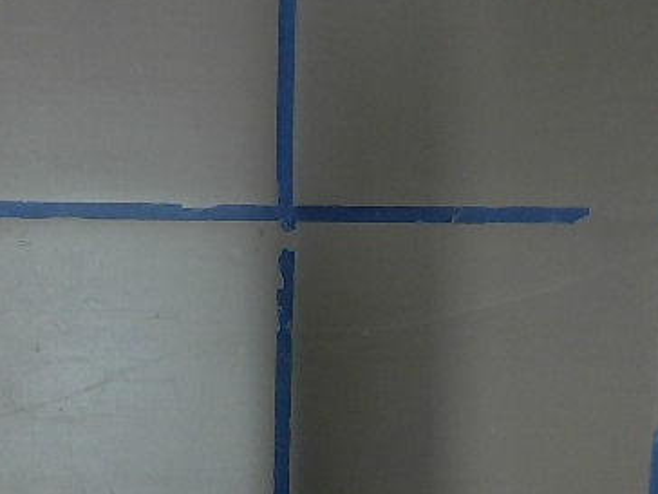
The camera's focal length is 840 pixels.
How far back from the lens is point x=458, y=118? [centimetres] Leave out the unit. 51.4
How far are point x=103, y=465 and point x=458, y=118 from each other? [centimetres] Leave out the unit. 30.7
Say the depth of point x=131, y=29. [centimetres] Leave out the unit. 48.4
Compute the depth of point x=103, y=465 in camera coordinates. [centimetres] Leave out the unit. 51.9
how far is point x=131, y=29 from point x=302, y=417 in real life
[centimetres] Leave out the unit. 25.9
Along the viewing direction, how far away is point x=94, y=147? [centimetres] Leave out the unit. 49.1
